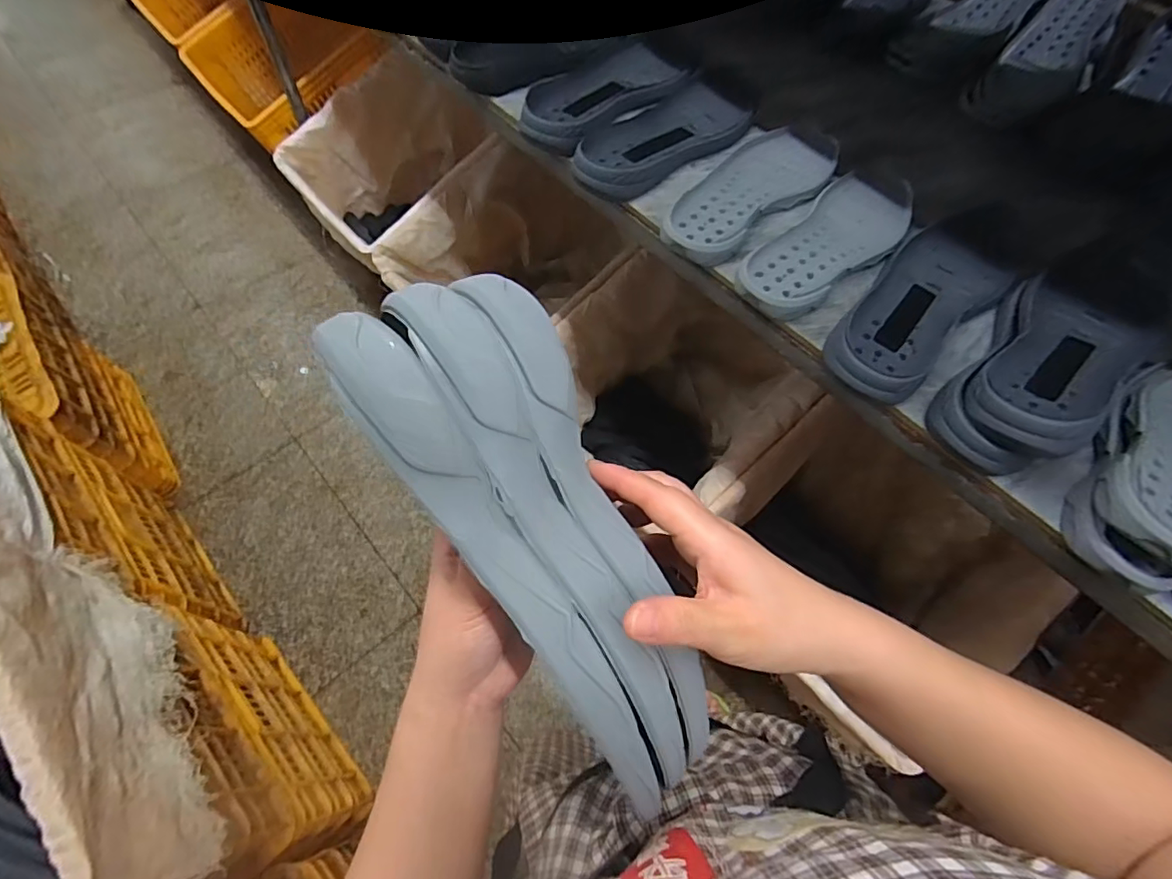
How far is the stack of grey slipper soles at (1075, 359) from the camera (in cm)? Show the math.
Opposite edges: (1098, 308), (1010, 447)
Real span ≈ 15.0 cm
Apparent span = √((1098 − 1010)² + (447 − 308)²) = 165 px
Focal length ≈ 540 px
Depth = focal length × real span ÷ apparent span = 540 × 15.0 ÷ 165 = 49.1 cm
